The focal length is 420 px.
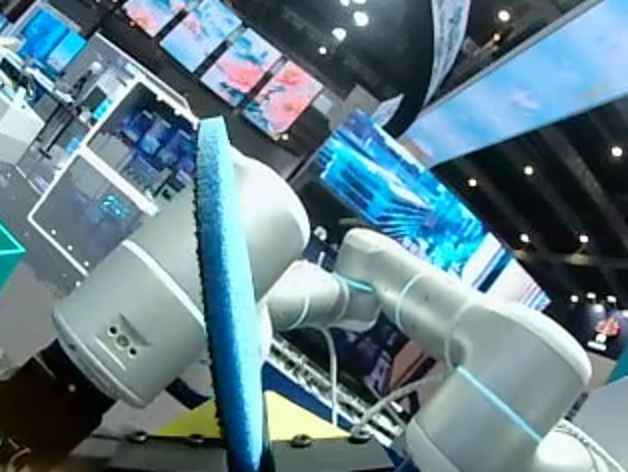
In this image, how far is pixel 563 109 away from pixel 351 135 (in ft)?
10.855

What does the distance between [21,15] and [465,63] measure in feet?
20.111

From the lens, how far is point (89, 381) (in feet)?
0.738

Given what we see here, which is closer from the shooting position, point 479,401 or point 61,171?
point 479,401

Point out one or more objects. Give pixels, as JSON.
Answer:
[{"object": "insole", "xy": [227, 403]}]

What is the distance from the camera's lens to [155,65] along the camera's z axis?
6122 millimetres

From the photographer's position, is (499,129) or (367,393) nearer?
(367,393)

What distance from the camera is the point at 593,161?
15.089ft

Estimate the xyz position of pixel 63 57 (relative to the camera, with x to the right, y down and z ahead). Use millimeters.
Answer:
(-3780, -2799, 5261)

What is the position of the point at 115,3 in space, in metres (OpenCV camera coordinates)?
(-3.228, -3.955, 5.758)

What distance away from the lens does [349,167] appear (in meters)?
2.349

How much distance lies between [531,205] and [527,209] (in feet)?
0.435

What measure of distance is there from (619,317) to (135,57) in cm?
883.6

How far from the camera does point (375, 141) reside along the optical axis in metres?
2.340

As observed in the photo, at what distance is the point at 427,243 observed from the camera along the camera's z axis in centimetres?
242.3

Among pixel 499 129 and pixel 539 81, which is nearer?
pixel 539 81

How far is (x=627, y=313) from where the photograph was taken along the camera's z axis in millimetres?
5287

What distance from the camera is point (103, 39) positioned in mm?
5687
